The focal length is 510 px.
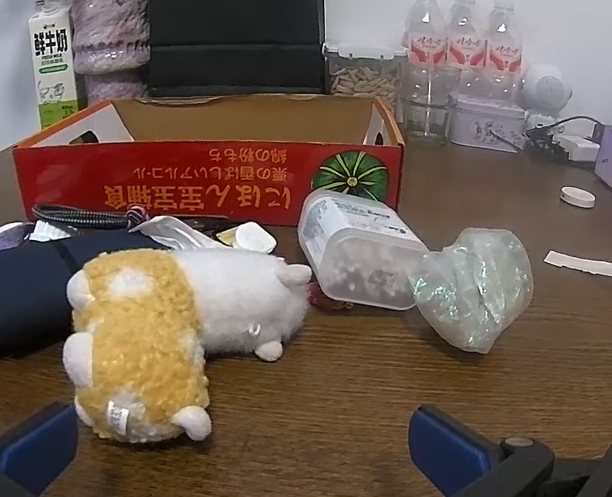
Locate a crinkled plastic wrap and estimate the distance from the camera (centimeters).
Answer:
(474,291), 24.6 centimeters

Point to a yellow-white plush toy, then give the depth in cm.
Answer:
[169,321], 20.7 cm

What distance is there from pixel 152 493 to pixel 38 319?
12.1 cm

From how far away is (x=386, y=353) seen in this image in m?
0.270

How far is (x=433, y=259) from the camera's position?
10.66 inches

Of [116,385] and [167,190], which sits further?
[167,190]

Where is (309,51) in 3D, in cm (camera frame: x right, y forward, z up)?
(1.0, 68.7, 28.0)

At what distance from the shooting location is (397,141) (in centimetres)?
39.0

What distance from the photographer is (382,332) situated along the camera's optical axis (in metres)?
0.285

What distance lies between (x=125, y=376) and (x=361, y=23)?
740 mm

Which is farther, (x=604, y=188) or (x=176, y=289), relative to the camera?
(x=604, y=188)

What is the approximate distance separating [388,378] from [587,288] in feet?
0.655

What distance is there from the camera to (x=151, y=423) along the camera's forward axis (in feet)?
0.589

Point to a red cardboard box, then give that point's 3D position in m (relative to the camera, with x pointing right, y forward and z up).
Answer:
[203, 191], at (-0.079, 0.392, 0.045)

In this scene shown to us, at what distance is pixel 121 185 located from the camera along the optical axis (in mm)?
389

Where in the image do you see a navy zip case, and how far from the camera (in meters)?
(18, 291), 0.241 meters

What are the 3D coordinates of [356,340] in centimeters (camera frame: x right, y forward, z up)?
(2.8, 27.9, -5.0)

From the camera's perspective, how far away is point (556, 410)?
0.749 ft

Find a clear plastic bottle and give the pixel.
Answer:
(361, 249)

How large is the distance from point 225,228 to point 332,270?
0.125 m

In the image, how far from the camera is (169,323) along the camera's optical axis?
0.206m

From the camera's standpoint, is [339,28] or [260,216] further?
[339,28]
